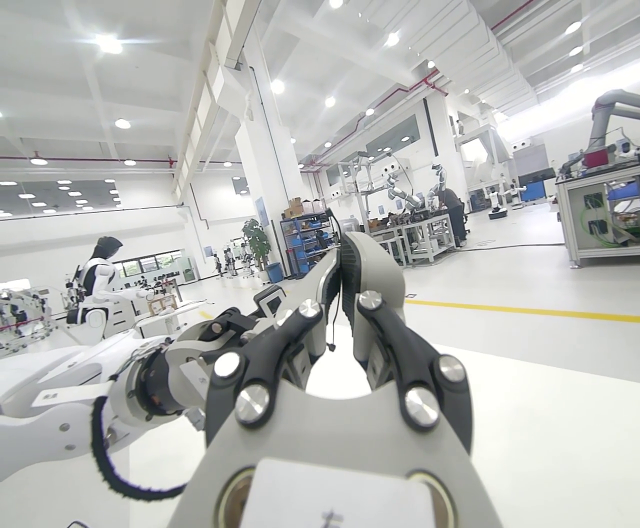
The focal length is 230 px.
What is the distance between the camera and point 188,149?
21.045 feet

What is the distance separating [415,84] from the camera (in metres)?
5.900

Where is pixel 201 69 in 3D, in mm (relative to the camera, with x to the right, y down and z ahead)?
(-2756, -3544, 4459)

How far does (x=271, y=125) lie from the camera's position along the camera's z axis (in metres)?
4.499

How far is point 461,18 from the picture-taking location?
367.1 centimetres

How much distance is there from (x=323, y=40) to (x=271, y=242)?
13.024 feet

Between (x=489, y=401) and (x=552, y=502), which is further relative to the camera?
(x=489, y=401)

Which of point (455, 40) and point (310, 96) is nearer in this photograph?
point (455, 40)

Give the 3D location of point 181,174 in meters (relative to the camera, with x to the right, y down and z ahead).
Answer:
(-4.978, -2.299, 7.012)

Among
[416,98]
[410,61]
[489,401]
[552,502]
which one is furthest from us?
[416,98]

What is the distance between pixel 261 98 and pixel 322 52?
1.652 metres

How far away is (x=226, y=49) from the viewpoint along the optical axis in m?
3.677

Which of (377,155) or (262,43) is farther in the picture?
(377,155)

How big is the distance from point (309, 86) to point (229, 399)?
21.971 ft

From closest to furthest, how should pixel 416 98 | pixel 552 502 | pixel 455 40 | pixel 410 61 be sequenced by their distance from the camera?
pixel 552 502
pixel 455 40
pixel 410 61
pixel 416 98

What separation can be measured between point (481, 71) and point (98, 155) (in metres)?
9.810

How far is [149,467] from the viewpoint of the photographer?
0.401 metres

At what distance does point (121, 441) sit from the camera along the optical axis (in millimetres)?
243

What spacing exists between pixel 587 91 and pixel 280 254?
8.289 m

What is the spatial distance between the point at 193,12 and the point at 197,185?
4518 millimetres

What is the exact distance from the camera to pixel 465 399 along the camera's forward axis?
0.070m

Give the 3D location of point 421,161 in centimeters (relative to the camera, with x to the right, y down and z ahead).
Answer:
(253.0, -263.7, 685.5)

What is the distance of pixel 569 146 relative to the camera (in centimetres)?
567.0
